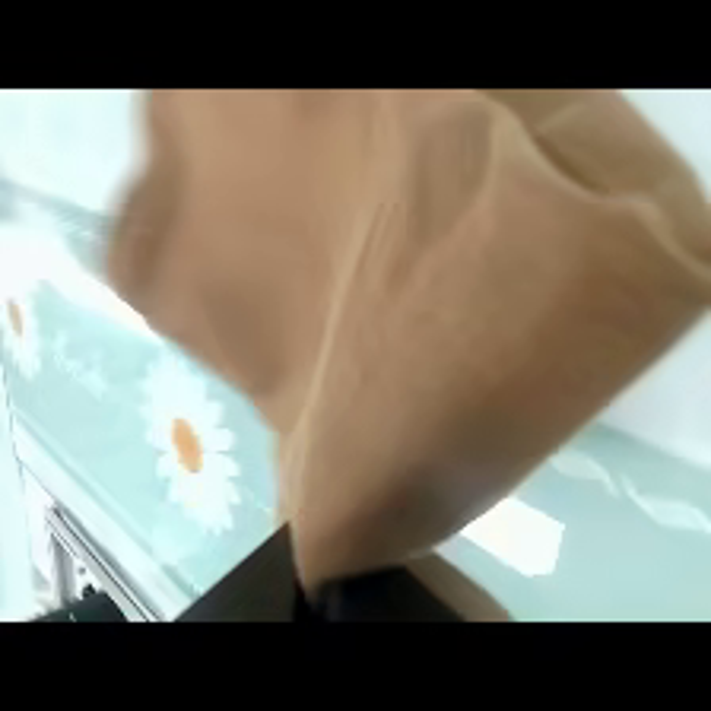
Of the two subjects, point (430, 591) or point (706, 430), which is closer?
point (430, 591)

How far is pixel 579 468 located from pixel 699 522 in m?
0.042

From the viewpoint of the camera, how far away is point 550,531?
282mm

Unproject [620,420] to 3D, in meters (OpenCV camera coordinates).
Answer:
(0.104, 0.009, 0.244)

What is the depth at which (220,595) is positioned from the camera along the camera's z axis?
5.63 inches

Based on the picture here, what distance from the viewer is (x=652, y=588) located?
256 millimetres

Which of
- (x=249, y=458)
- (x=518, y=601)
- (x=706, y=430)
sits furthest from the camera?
(x=249, y=458)

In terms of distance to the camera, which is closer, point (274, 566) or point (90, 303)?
point (274, 566)

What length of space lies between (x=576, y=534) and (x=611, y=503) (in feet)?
0.074

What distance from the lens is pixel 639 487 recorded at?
24.6 centimetres

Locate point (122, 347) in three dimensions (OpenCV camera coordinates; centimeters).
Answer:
(-14.3, -3.6, 55.6)

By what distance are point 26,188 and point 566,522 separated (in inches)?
21.33

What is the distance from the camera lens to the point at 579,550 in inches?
10.81

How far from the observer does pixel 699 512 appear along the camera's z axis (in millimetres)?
233

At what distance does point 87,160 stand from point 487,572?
39.7cm

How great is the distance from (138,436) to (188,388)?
112mm

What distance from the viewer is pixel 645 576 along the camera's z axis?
0.256 metres

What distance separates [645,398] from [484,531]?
100mm

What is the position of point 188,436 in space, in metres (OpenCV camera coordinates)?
(-0.084, 0.029, 0.508)

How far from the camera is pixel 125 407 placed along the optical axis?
0.584m

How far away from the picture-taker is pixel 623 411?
0.793 feet

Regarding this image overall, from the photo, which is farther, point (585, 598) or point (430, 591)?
point (585, 598)

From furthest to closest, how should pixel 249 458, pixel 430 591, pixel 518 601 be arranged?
pixel 249 458, pixel 518 601, pixel 430 591
